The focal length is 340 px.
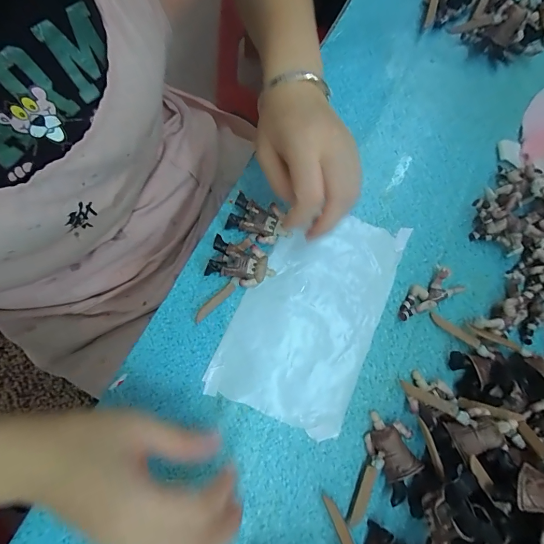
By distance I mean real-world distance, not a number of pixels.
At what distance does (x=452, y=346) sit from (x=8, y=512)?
3.106 feet

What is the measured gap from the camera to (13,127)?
0.207m

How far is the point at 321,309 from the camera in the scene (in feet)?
1.021

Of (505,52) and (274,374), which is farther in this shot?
(505,52)

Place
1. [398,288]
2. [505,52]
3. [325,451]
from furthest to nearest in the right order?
[505,52]
[398,288]
[325,451]

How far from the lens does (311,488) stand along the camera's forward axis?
0.267 metres

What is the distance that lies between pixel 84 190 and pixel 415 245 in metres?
0.294

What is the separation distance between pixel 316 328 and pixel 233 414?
0.101 metres

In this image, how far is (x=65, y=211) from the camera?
0.257 m

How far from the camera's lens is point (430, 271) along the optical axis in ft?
1.062

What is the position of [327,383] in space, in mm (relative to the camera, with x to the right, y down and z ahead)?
(48, 95, 290)

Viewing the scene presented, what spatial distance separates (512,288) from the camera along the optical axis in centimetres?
31.6

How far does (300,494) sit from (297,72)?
1.094 feet

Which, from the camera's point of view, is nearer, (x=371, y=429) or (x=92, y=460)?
(x=92, y=460)

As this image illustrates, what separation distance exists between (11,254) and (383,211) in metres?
0.319

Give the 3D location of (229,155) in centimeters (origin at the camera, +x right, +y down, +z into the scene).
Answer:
(-6.0, -16.5, 48.1)

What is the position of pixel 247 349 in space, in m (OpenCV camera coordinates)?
(-0.021, 0.067, 0.295)

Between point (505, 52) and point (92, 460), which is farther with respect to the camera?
point (505, 52)

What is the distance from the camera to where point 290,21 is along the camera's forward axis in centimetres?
28.6

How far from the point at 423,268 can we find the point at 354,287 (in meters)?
0.070

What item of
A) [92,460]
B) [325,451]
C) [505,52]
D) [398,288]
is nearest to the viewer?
[92,460]

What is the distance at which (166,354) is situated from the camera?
28.9cm

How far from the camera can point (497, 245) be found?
1.073ft
